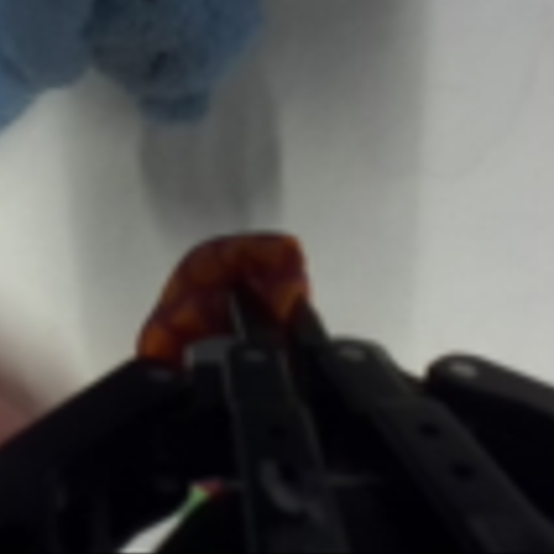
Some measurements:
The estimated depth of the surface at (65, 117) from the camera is 233 mm.
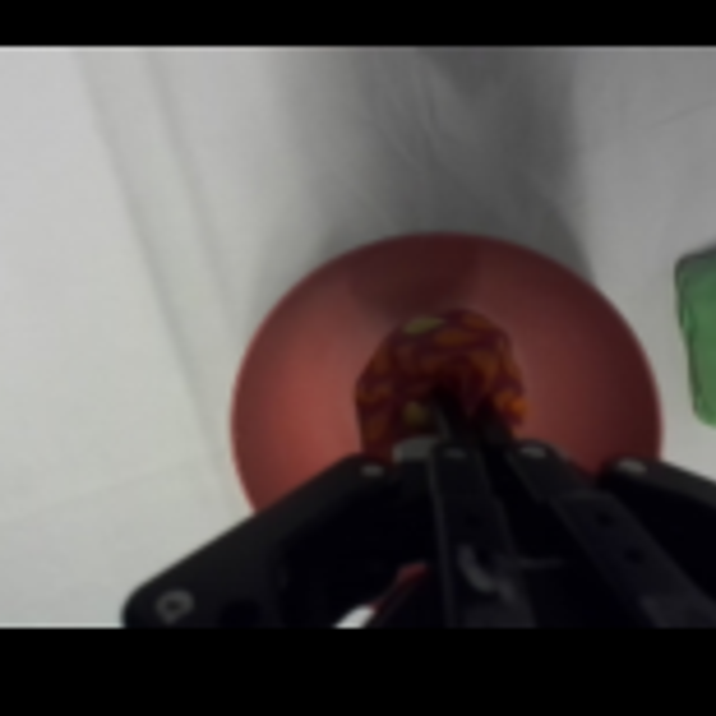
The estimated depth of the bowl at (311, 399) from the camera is 284 mm.
